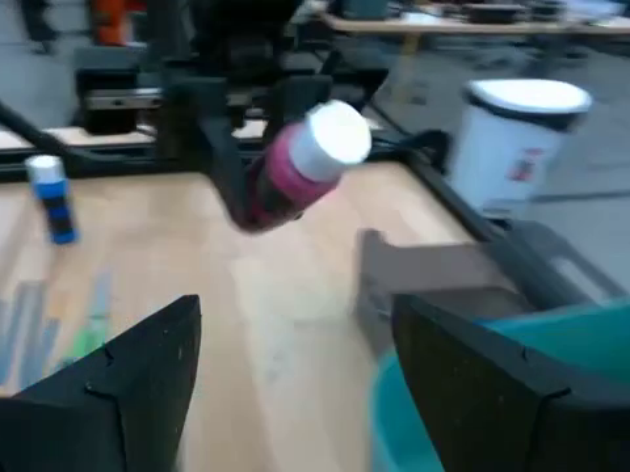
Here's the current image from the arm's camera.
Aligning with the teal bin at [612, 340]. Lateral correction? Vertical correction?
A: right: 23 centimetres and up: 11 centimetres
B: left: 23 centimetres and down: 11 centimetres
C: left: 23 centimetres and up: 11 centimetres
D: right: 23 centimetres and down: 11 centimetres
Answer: D
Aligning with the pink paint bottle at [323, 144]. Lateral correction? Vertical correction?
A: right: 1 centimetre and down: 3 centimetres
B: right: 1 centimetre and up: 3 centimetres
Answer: B
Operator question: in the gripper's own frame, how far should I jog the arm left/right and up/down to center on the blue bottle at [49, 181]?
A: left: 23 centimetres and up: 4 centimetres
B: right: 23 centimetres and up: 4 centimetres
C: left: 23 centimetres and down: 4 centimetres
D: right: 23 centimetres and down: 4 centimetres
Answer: C
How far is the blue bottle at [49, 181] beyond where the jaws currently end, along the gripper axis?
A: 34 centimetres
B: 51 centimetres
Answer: A
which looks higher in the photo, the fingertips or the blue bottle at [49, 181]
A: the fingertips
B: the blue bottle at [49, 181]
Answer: B
